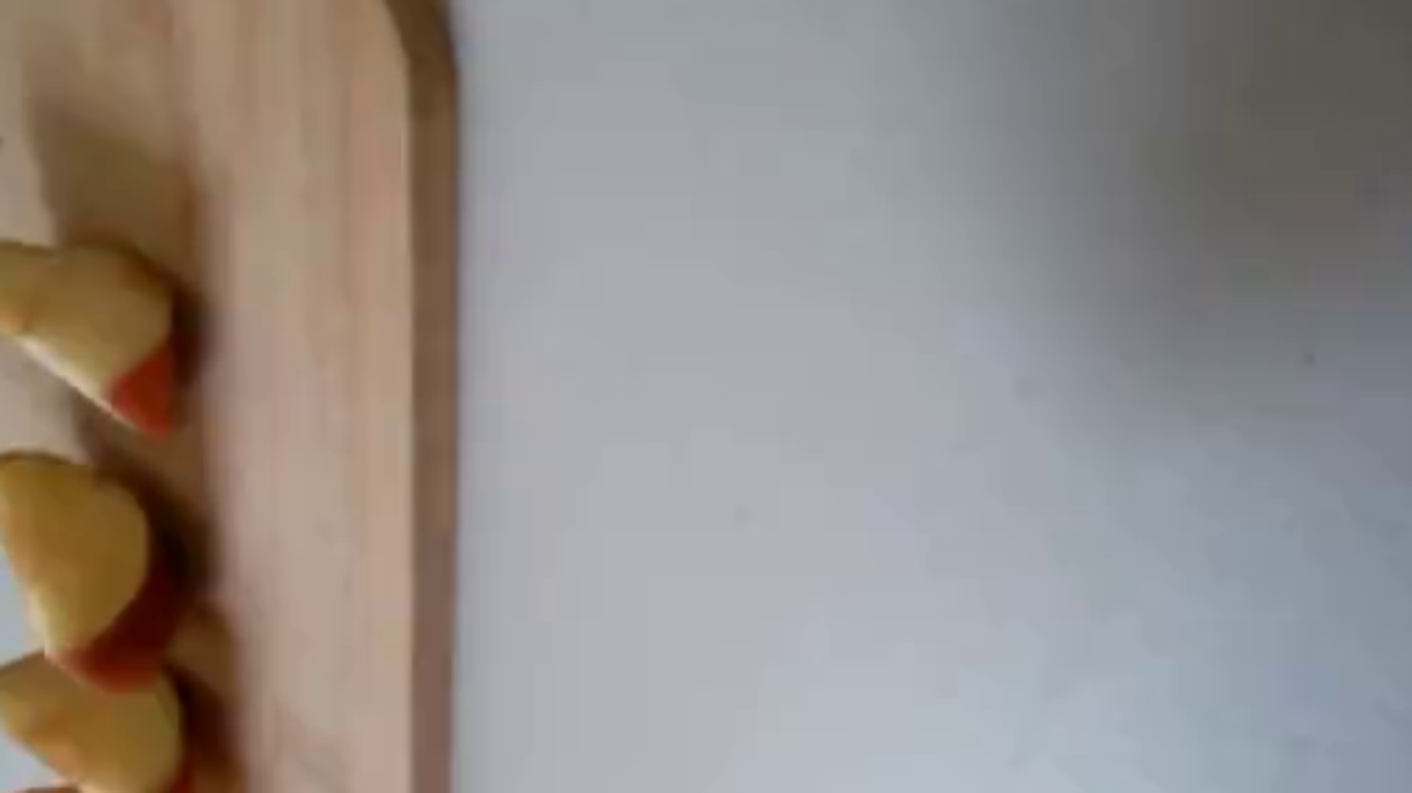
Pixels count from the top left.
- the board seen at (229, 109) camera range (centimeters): 17
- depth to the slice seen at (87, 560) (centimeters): 20
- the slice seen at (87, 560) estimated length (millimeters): 53
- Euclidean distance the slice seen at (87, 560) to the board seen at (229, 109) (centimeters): 10
